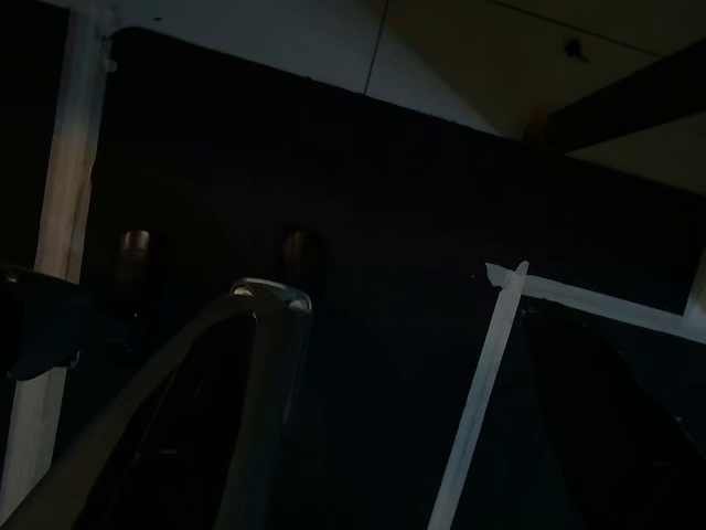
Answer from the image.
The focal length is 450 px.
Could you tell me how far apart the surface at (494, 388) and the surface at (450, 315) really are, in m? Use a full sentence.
The distance of the surface at (494, 388) from the surface at (450, 315) is about 0.132m.
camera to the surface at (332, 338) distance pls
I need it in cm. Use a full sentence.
The camera is separated from the surface at (332, 338) by 64.4cm.
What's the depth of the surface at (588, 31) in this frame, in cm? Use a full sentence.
In camera coordinates, the surface at (588, 31) has a depth of 64.9cm.
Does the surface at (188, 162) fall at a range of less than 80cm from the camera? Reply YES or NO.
YES
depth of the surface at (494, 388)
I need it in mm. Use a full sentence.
The distance from the camera to the surface at (494, 388) is 667mm.
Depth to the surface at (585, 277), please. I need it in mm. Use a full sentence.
The surface at (585, 277) has a depth from the camera of 664mm.
